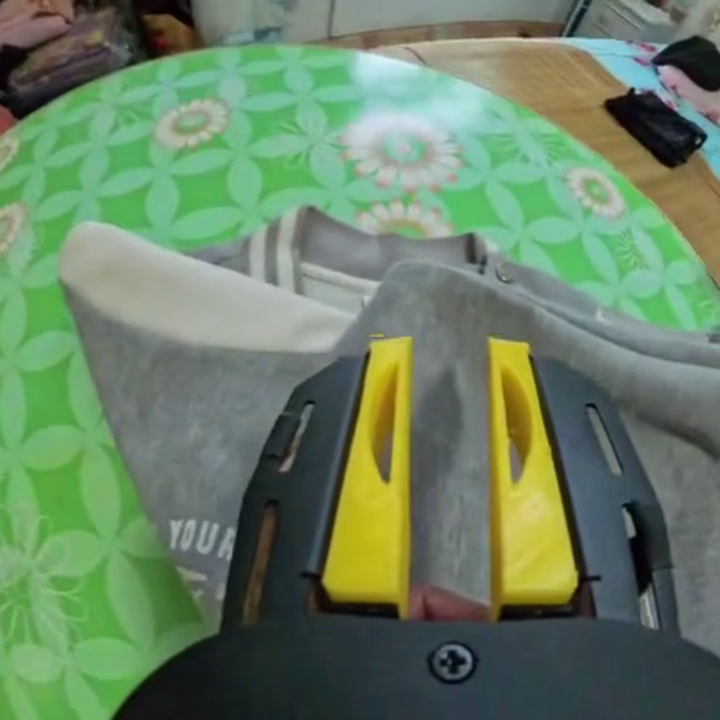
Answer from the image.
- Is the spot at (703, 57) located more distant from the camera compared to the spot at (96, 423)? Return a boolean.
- true
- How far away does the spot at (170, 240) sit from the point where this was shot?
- Close to 302 mm.
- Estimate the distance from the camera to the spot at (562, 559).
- It's about 61 mm away.
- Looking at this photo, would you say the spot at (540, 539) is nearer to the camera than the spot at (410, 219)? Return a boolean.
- true
